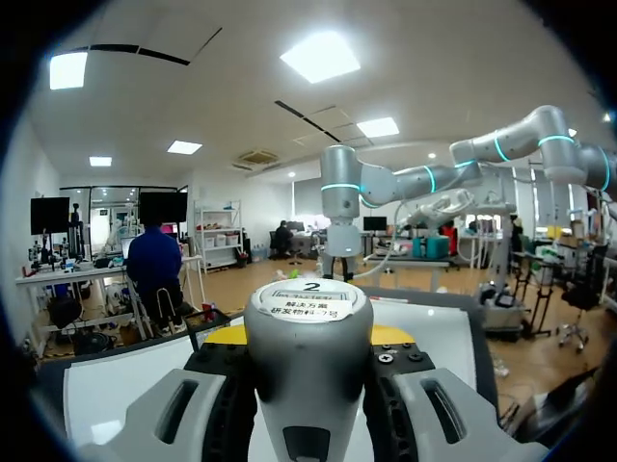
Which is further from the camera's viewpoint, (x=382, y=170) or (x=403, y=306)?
(x=403, y=306)

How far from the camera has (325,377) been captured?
61 mm

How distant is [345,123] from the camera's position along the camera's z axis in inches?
112.46

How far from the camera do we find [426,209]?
4.749 feet

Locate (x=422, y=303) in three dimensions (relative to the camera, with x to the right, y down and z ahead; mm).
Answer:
(354, 212, 571)

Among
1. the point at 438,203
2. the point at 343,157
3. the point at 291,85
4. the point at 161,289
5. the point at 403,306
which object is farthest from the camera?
the point at 438,203

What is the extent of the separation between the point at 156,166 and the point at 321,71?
4.326m

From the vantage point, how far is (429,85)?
157.3cm

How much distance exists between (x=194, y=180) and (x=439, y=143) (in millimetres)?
5449

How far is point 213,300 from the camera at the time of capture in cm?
258.0

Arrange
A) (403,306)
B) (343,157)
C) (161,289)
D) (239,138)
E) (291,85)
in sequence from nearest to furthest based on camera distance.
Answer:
(343,157) < (403,306) < (161,289) < (291,85) < (239,138)

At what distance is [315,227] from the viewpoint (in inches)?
225.55

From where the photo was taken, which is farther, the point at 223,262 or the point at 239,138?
the point at 223,262

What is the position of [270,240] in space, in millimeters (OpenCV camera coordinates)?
(-1249, 47, 5831)

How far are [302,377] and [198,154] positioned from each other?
179.81 inches

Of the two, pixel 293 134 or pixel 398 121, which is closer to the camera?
pixel 398 121

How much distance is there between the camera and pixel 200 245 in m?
4.255

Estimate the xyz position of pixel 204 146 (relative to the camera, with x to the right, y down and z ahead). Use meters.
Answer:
(-2.069, -1.751, 3.205)

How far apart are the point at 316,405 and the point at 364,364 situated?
0.027 meters

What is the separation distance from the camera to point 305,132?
10.369 ft

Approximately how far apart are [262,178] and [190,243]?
4.122m

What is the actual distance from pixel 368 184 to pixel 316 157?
4.214 meters

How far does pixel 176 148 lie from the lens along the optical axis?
116.60 inches
